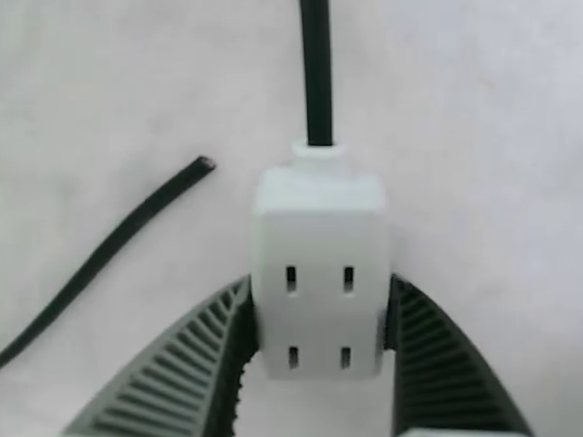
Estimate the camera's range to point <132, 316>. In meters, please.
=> 0.122
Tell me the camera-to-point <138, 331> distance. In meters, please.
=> 0.125
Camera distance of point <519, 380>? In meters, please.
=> 0.137
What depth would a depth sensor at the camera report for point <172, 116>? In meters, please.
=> 0.092
